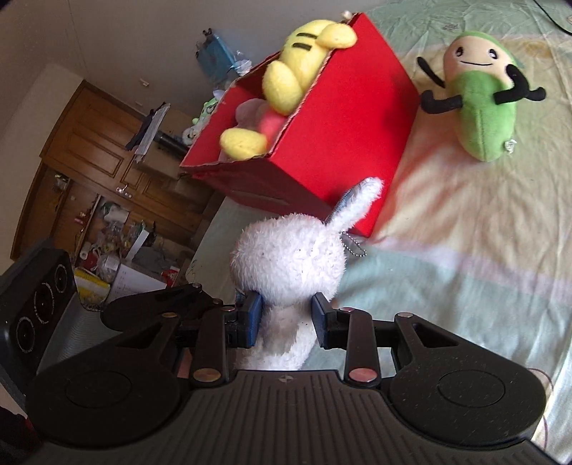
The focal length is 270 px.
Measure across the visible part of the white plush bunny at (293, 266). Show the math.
True span ~ 6.0 cm
Edges: (237, 242), (337, 286)
Span in pixels = sqrt((337 - 237)**2 + (286 - 242)**2) = 109 px
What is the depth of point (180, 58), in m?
0.991
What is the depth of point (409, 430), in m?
0.037
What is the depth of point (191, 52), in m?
0.925
